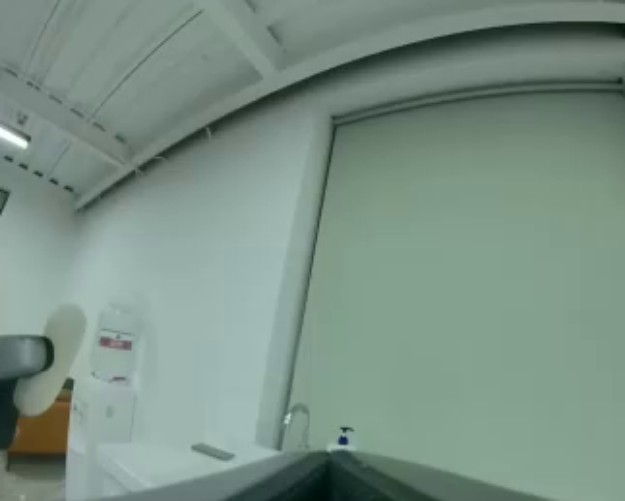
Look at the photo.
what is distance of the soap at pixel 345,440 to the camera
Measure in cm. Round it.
Approximately 76 cm

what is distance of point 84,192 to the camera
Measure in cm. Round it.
Approximately 408 cm

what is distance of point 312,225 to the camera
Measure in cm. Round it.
Approximately 149 cm

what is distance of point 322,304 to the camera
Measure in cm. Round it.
Approximately 129 cm

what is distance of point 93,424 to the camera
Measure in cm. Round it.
Approximately 120 cm

